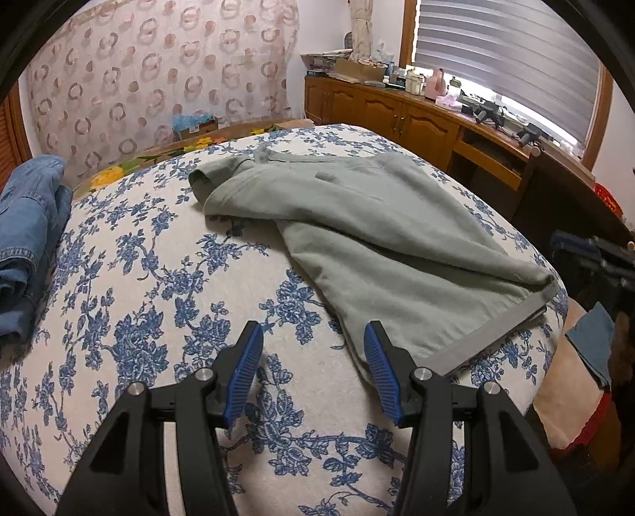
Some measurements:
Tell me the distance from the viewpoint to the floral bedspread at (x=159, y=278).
From where the picture was taken, the floral bedspread at (x=159, y=278) is about 161 millimeters away.
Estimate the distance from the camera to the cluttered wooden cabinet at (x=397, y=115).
The scene depth at the cluttered wooden cabinet at (x=397, y=115) is 1200 millimeters.
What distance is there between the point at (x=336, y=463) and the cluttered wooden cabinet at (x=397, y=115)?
Between the point at (x=336, y=463) and the cluttered wooden cabinet at (x=397, y=115), the distance is 1553 millimeters.
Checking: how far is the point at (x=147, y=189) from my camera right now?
In camera coordinates, the point at (x=147, y=189) has a depth of 249 millimeters.
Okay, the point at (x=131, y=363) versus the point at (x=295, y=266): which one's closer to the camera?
Comparing the point at (x=131, y=363) with the point at (x=295, y=266), the nearer to the camera is the point at (x=131, y=363).
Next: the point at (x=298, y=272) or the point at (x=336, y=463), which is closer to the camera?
Of the two, the point at (x=298, y=272) and the point at (x=336, y=463), the one nearest the camera is the point at (x=336, y=463).
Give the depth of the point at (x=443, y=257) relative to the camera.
The camera is separated from the point at (x=443, y=257) by 162 millimeters.
